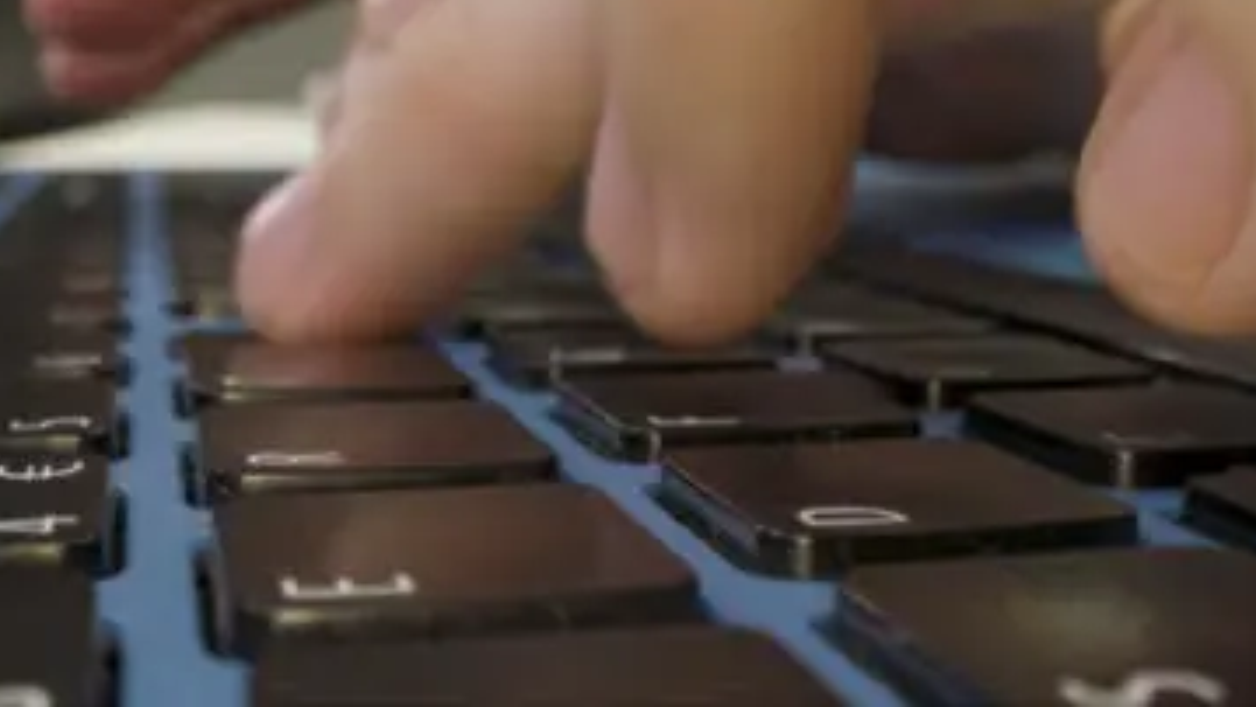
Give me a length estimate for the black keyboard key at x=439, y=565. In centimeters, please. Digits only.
1.6
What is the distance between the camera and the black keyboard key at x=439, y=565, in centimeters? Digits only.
11.6
